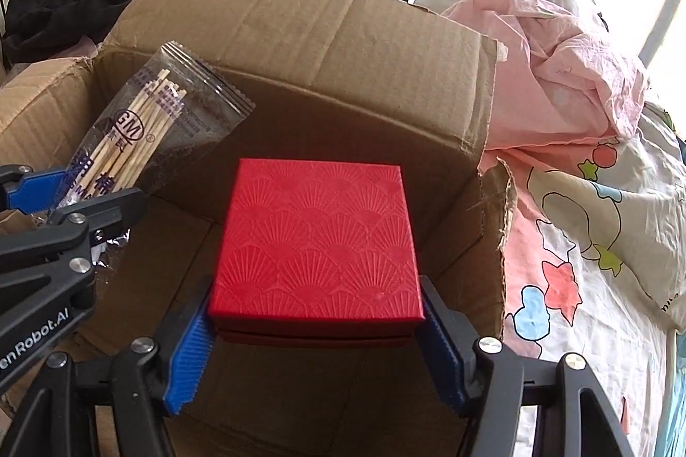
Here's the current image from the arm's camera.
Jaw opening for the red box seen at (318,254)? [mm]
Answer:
65
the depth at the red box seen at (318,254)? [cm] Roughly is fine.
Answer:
10
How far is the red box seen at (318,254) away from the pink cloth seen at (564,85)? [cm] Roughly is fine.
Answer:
42
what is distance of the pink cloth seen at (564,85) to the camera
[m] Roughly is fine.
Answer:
0.31
